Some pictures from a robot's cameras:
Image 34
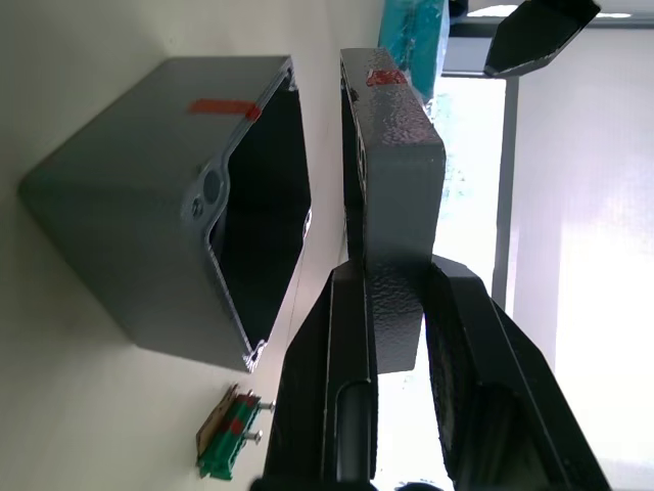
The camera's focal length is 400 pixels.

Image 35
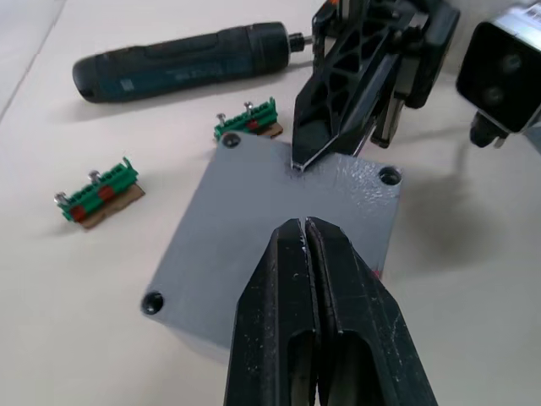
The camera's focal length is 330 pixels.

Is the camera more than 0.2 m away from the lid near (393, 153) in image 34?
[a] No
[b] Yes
a
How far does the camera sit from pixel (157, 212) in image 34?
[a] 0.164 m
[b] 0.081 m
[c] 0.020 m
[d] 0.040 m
b
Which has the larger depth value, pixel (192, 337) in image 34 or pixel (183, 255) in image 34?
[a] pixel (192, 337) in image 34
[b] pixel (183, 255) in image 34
a
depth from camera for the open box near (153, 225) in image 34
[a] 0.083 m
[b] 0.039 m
a
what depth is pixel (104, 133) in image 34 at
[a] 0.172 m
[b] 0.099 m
b
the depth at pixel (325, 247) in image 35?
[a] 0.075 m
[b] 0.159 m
a
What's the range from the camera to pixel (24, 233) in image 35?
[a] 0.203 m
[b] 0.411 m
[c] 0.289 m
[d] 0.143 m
a
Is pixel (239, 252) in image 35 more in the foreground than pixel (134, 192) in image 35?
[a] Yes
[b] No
a
